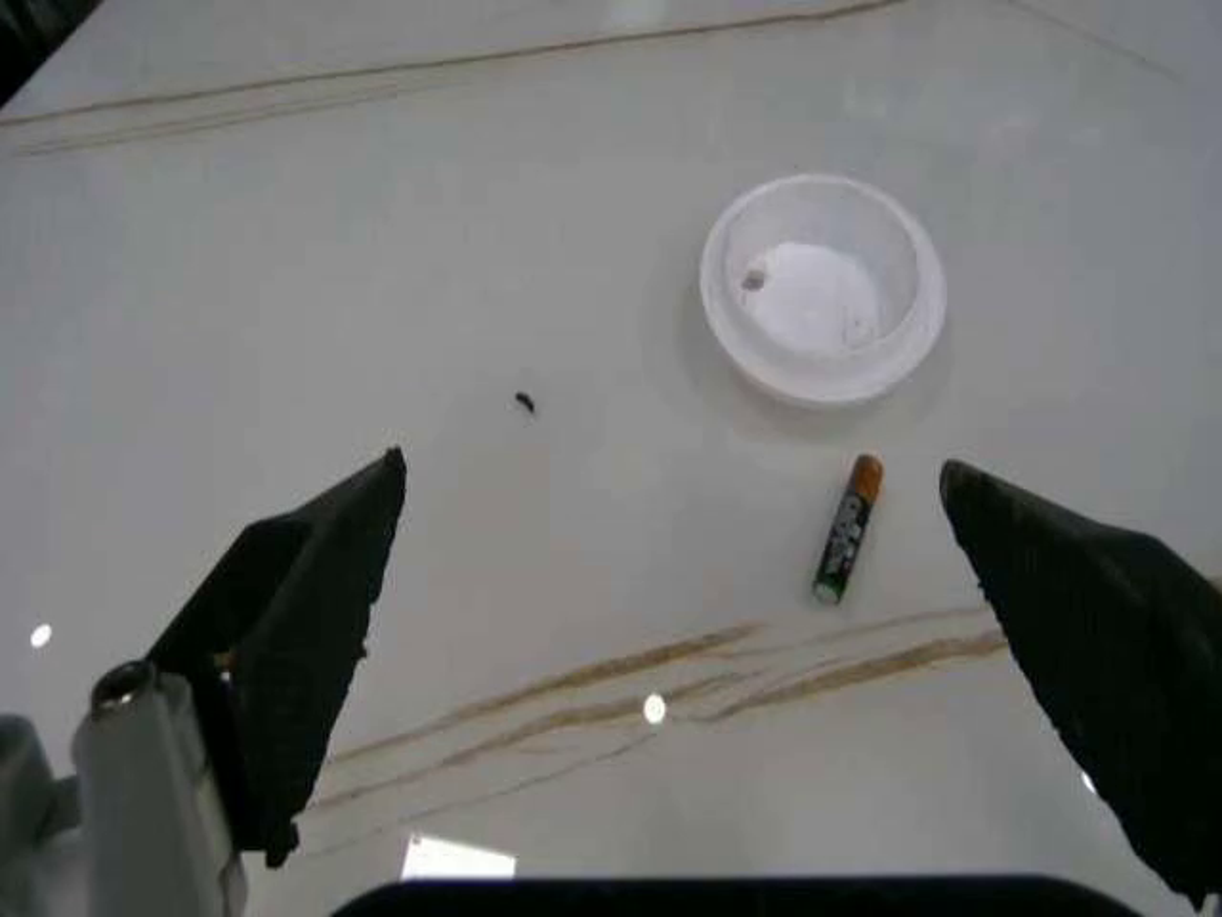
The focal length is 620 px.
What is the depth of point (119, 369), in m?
0.28
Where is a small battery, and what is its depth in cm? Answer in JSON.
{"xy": [844, 530], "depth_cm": 19.5}
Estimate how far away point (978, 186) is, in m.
0.26
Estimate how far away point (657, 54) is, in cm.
33.6
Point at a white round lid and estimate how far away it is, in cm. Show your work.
Pixel: (823, 287)
Edge pixels: (740, 368), (900, 209)
Span in pixels = sqrt((900 - 740)^2 + (368 - 209)^2) = 226 px
True span ≈ 8.6 cm
Depth = focal length * true span / span in pixels = 620 * 8.6 / 226 = 23.6 cm
